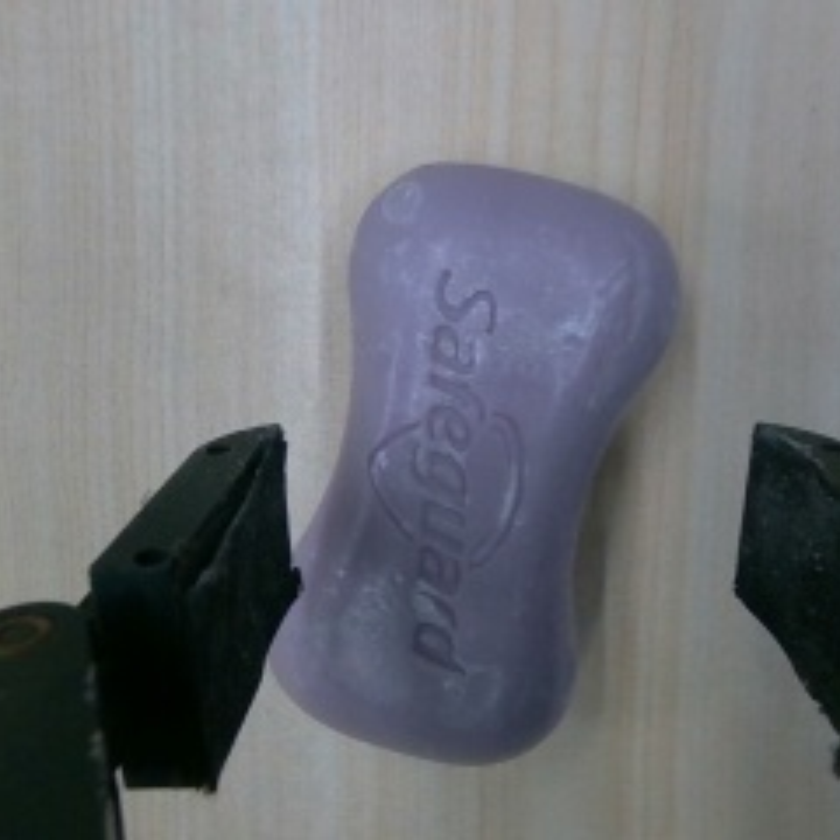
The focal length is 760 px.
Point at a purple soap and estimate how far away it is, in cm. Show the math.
Location: (484, 463)
Opposite edges: (397, 751), (539, 181)
Apparent size = sqrt((539 - 397)^2 + (751 - 181)^2) = 587 px
Actual size ≈ 8.8 cm
Depth = focal length * actual size / apparent size = 760 * 8.8 / 587 = 11.4 cm
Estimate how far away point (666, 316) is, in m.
0.113
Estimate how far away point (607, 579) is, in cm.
13.9
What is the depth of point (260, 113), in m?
0.140
